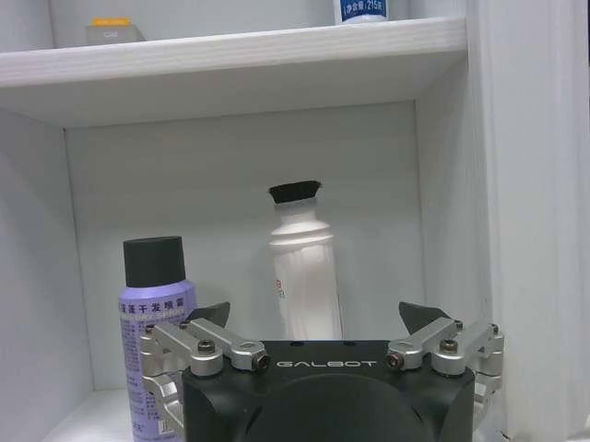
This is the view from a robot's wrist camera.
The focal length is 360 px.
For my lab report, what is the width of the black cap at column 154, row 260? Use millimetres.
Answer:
32 mm
